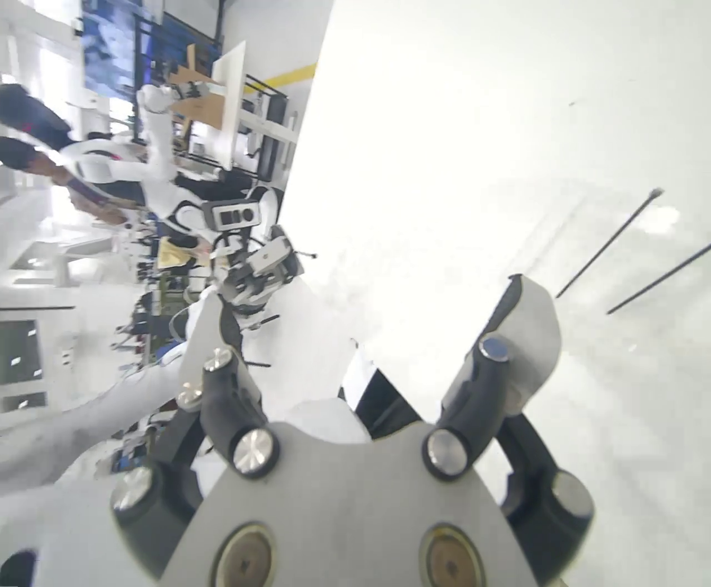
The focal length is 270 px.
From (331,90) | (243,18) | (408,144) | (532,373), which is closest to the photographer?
(532,373)

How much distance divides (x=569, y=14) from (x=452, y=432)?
1.177 feet

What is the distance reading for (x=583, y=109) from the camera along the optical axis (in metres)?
0.215

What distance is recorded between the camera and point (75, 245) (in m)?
3.919

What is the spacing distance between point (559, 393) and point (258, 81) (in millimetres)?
2538

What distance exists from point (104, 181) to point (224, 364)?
5.906ft

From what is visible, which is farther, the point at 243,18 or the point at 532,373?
the point at 243,18

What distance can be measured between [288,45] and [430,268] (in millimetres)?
2755

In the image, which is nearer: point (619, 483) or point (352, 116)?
point (619, 483)

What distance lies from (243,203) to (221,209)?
31 mm

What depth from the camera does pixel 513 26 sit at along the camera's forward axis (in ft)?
0.849

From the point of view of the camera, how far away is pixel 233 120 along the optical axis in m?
1.285

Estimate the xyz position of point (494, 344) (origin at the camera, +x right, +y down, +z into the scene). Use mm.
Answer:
(41, 20, 77)

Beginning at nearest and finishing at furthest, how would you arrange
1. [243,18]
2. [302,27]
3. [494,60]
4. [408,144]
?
[494,60] < [408,144] < [302,27] < [243,18]

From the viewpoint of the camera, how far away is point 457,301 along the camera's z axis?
0.957 feet

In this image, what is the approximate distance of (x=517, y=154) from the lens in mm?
252

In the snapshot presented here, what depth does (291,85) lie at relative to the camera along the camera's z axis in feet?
6.751

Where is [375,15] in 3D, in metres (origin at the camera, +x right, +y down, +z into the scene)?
(0.026, -0.447, 0.423)

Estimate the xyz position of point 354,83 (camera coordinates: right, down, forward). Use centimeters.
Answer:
(-1.1, -36.4, 46.2)

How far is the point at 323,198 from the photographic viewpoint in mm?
525

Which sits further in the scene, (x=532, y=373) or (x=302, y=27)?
(x=302, y=27)

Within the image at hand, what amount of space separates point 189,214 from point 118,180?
14.71 inches

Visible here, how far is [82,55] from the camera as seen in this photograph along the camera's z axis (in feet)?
10.361
